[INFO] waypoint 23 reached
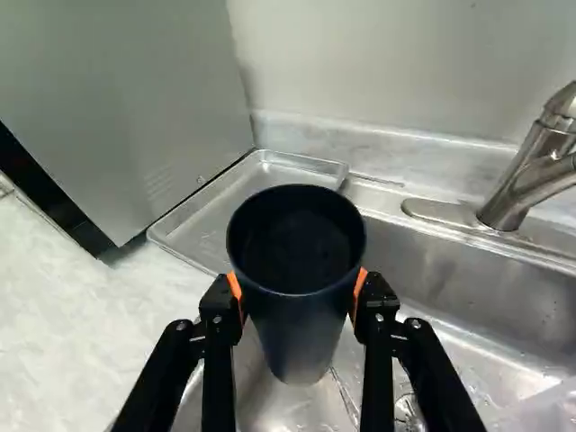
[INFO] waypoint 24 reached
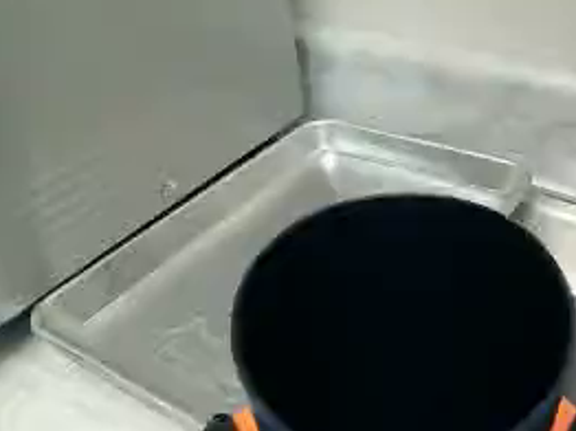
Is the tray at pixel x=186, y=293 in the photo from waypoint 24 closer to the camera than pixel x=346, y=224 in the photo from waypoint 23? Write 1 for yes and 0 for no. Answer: 0
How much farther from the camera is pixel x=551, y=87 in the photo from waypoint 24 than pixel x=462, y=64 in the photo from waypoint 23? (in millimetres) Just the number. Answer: 103
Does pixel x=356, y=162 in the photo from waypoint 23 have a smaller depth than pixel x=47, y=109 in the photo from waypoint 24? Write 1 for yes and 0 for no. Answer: 0
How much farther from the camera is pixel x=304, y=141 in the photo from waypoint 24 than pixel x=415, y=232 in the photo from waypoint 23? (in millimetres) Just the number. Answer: 186
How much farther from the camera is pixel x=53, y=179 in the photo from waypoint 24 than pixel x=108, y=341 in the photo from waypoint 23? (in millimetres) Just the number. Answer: 118
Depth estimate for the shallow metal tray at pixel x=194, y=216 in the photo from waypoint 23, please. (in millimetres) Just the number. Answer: 396
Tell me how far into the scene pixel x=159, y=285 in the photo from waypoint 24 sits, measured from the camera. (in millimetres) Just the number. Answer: 420
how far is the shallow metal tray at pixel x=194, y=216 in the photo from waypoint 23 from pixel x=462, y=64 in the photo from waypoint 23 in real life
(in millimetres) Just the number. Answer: 495
